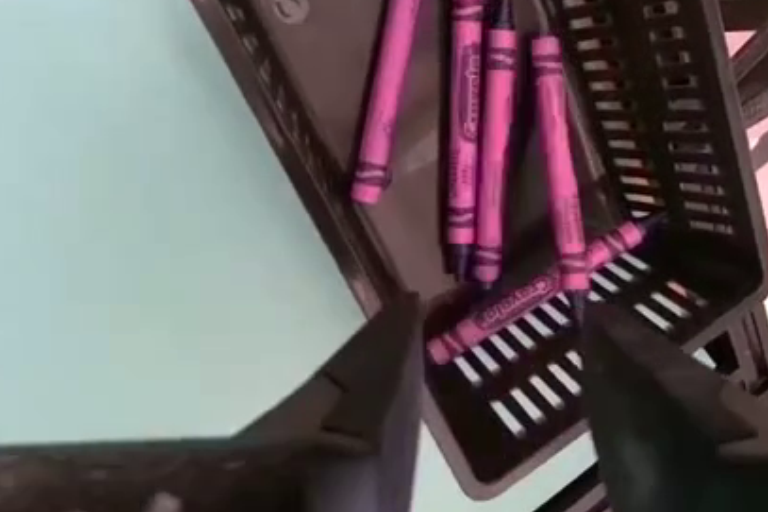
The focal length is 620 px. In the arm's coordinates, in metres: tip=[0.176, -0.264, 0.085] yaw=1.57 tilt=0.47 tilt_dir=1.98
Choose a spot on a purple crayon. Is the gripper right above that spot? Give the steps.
Purple crayon: pixel (372, 174)
Spot straight below the gripper: (368, 241)
Offset right in the image ≈ -0.002 m
Offset up in the image ≈ 0.021 m
Image right, in the arm's axes = (cos(yaw), sin(yaw)) = (cos(1.57), sin(1.57)) = (0.001, 1.000)
Image up, in the arm's axes = (-sin(yaw), cos(yaw)) = (-1.000, 0.001)
Move = offset right × image right + offset up × image up = -0.002 × (0.001, 1.000) + 0.021 × (-1.000, 0.001) = (-0.021, -0.002) m
New position = tip + move = (0.176, -0.264) + (-0.021, -0.002) = (0.155, -0.266) m
Distance to move = √((-0.021)² + (-0.002)²) = 0.021 m
Lined up (within 0.02 m)? 0.021 ≥ 0.02, so no
